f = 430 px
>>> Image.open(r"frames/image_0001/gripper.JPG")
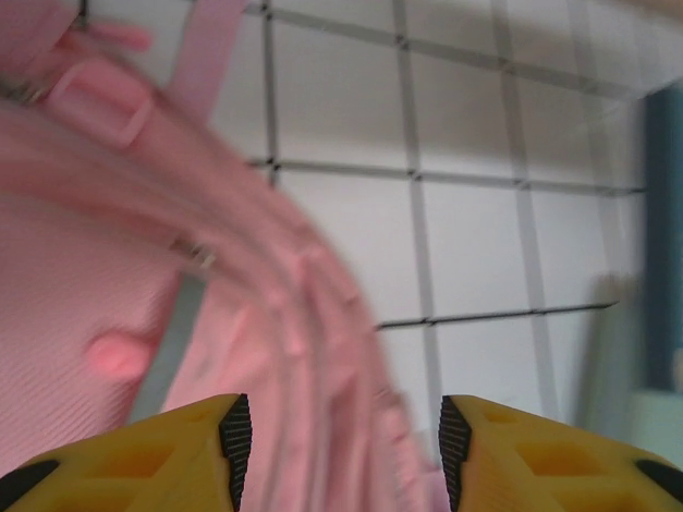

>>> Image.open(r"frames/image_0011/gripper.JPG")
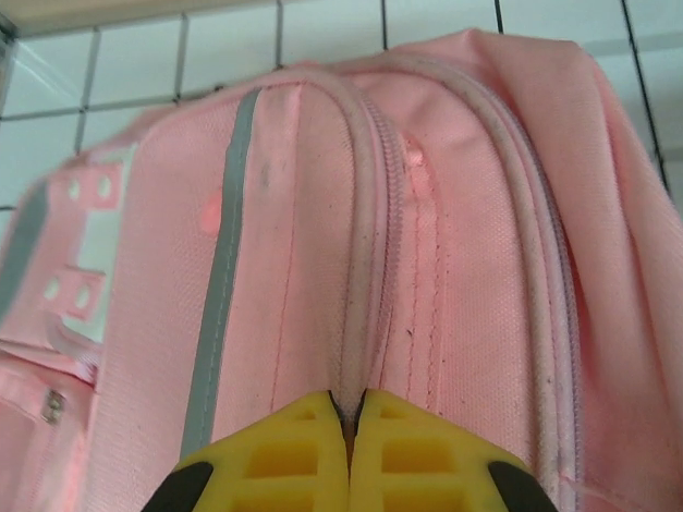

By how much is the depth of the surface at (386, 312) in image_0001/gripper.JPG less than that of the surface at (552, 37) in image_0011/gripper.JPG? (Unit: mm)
89 millimetres
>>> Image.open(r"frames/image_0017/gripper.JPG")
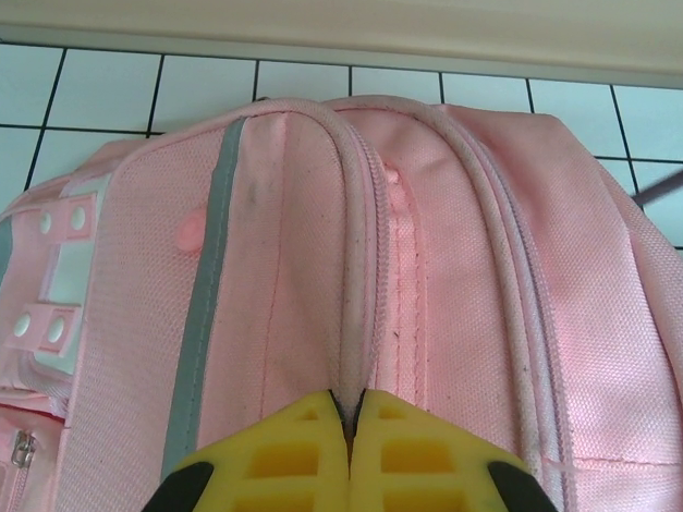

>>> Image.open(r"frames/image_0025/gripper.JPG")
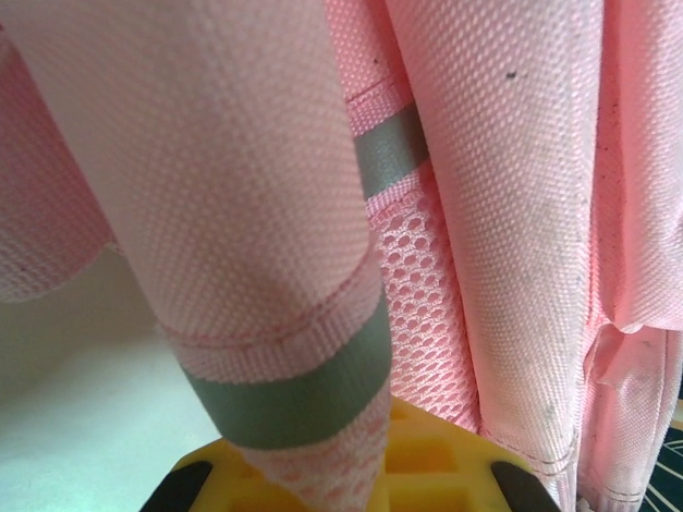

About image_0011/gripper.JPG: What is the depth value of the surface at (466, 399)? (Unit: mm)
about 119 millimetres
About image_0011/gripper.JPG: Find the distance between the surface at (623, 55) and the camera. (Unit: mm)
about 347 millimetres
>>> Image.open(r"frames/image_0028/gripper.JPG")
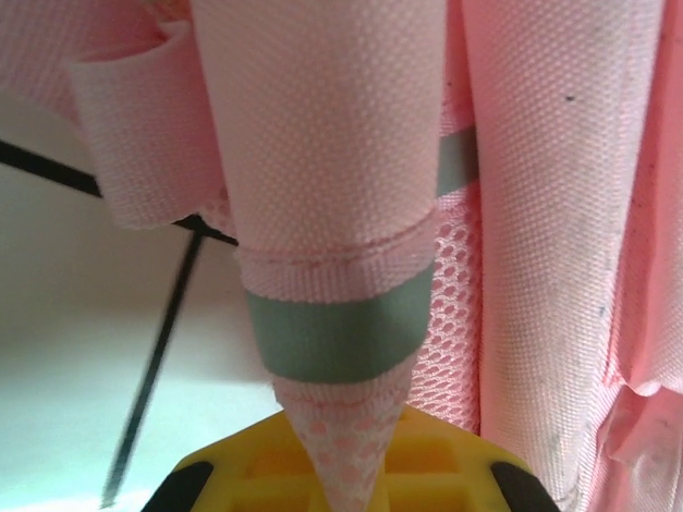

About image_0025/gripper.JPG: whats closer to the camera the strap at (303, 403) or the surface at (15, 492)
the strap at (303, 403)
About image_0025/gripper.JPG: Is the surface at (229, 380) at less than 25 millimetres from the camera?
no
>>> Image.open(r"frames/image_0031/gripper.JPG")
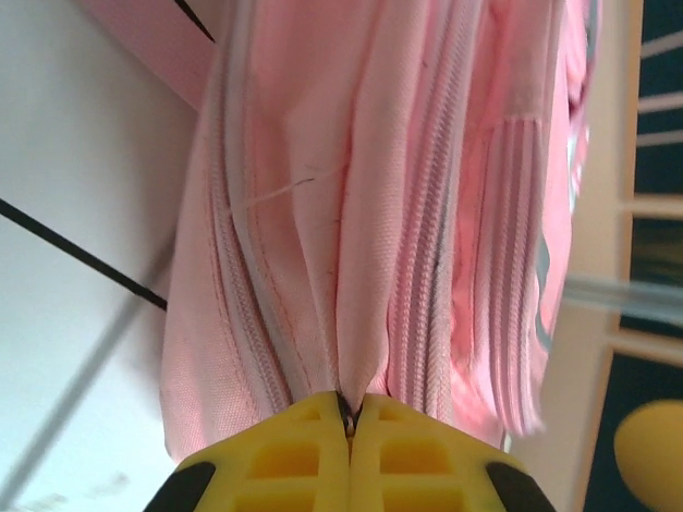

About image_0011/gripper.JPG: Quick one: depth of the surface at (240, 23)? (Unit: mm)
about 421 millimetres
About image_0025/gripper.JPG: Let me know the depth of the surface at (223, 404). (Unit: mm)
about 55 millimetres
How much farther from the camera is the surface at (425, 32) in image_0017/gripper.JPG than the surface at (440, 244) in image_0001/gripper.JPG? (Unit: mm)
172 millimetres
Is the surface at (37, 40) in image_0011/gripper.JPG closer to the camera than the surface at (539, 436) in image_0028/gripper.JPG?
no
